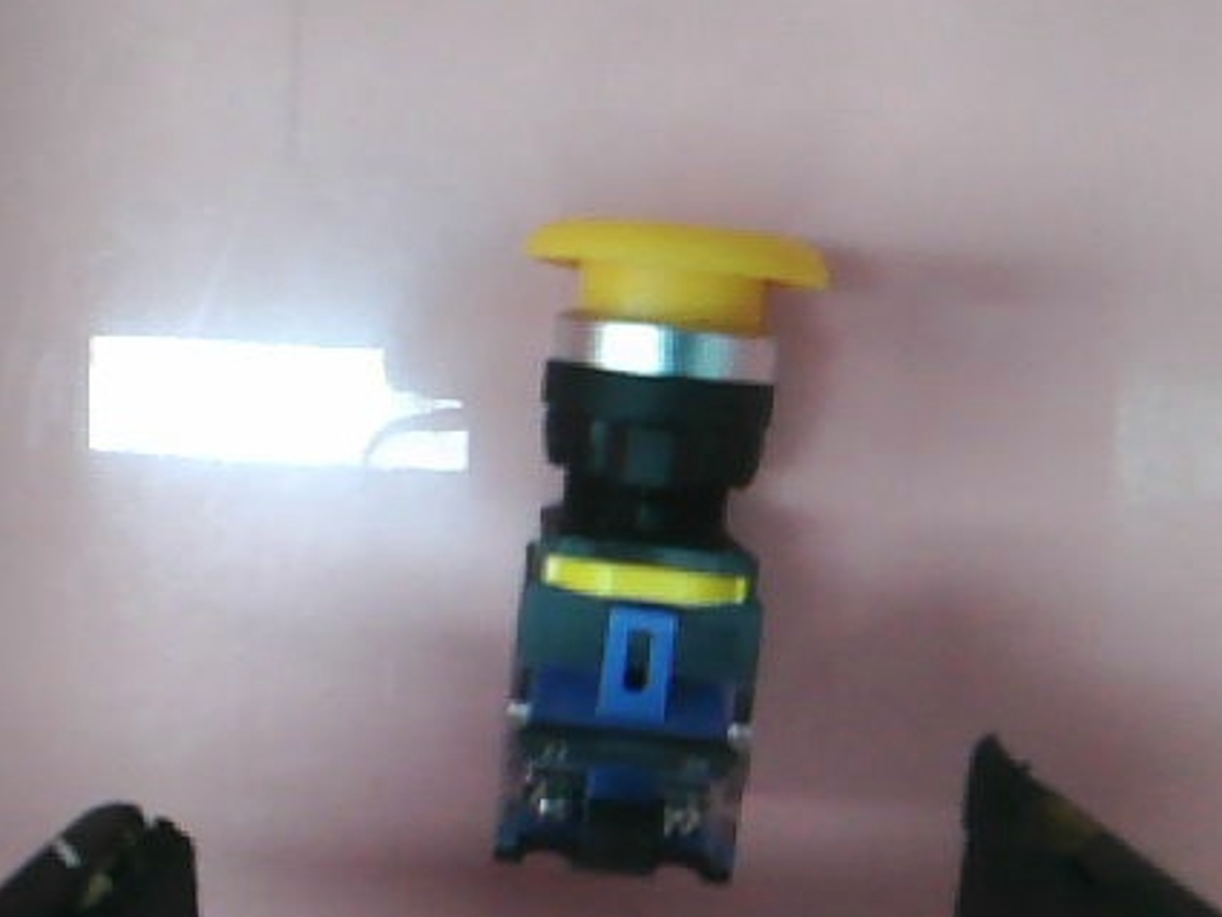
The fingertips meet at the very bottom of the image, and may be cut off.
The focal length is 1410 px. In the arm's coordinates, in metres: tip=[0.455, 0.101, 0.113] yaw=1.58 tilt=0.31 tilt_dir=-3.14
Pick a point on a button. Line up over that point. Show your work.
Button: at (642, 579)
Spot straight below the gripper: (572, 765)
Gap right in the image ≈ 0.008 m
Gap up in the image ≈ 0.022 m
Image right, in the arm's axes = (cos(yaw), sin(yaw)) = (cos(1.58), sin(1.58)) = (-0.009, 1.000)
Image up, in the arm's axes = (-sin(yaw), cos(yaw)) = (-1.000, -0.009)
Move = gap right * image right + gap up * image up = 0.008 * (-0.009, 1.000) + 0.022 * (-1.000, -0.009) = (-0.022, 0.008) m
Goal = tip + move = (0.455, 0.101) + (-0.022, 0.008) = (0.433, 0.109) m
Length of the move = sqrt((-0.022)^2 + 0.008^2) = 0.023 m
Lined up to begin with (within 0.02 m)? 0.023 >= 0.02, so no
